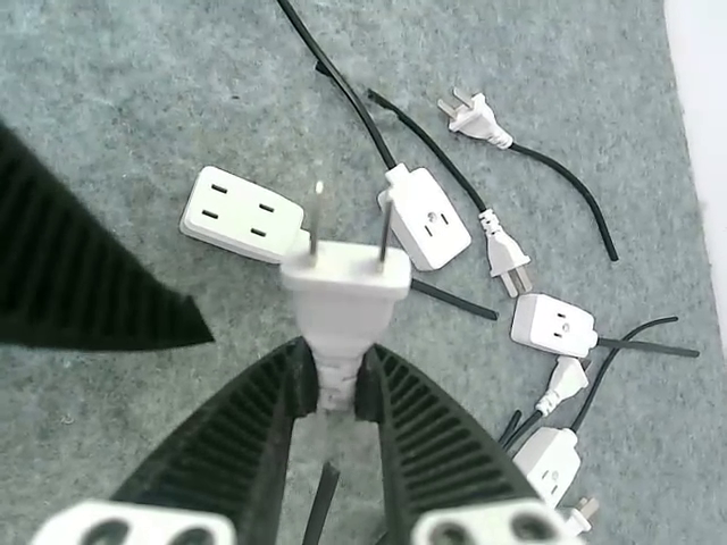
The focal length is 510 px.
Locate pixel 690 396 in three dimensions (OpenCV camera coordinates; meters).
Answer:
(0.237, 0.093, 0.387)

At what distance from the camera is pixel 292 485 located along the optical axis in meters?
0.247

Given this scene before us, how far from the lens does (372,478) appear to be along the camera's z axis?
266mm

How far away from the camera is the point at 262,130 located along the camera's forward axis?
0.252m

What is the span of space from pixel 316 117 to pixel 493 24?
141 mm

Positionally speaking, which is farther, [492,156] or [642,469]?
[642,469]

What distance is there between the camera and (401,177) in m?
0.267

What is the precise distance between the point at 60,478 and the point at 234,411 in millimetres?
153

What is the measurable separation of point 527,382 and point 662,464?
14.2 centimetres

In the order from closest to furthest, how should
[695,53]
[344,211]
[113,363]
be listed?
[113,363], [344,211], [695,53]

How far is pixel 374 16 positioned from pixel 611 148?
0.193 m

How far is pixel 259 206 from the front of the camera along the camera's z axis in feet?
0.749

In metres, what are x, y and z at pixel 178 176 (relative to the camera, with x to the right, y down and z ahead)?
(-0.089, -0.044, 0.233)

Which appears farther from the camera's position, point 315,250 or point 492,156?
point 492,156

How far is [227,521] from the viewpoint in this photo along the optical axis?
7.2 centimetres

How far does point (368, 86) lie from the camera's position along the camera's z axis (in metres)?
0.279

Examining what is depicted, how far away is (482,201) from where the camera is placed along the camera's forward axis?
0.997 feet

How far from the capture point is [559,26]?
0.347 meters

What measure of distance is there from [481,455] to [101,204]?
0.196 meters

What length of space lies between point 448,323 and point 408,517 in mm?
219

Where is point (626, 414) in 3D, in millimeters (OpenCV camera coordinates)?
(174, 98, 354)

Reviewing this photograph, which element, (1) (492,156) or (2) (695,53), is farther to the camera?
(2) (695,53)

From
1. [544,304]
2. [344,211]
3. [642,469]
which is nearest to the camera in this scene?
[344,211]
